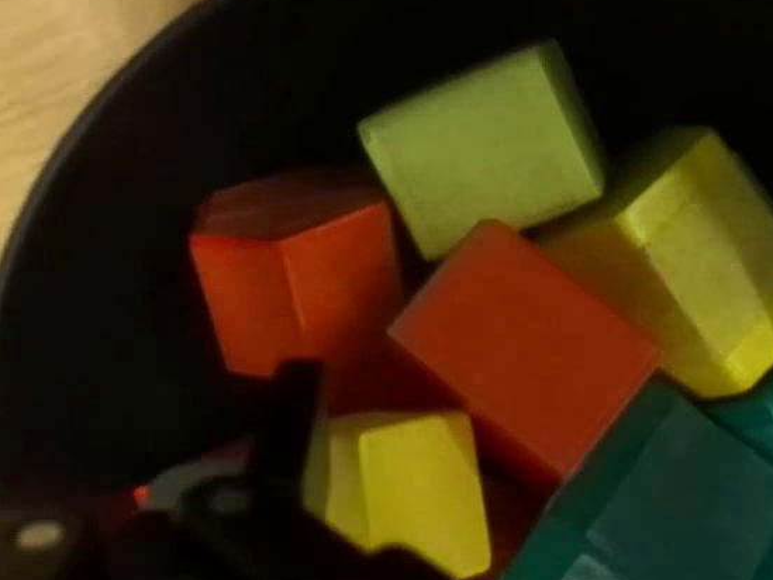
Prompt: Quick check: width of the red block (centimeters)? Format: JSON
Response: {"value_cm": 3.8}

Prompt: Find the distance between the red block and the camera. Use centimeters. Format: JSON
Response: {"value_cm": 16.8}

